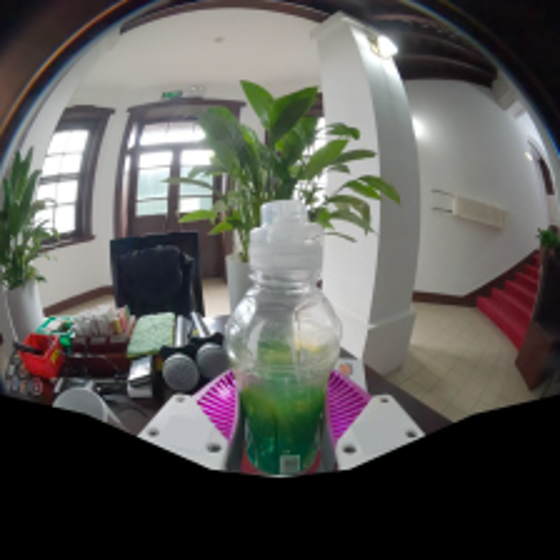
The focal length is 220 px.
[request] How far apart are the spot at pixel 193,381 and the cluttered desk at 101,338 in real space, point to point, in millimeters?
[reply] ~219 mm
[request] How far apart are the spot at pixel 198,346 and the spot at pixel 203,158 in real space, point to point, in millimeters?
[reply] ~3616 mm
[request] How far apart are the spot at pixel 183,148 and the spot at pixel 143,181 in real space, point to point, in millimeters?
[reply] ~841 mm
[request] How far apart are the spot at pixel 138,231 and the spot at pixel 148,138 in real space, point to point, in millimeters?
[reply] ~1617 mm
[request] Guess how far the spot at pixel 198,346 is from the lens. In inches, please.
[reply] ~11.8 in
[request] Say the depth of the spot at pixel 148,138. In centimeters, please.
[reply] ~252.5 cm
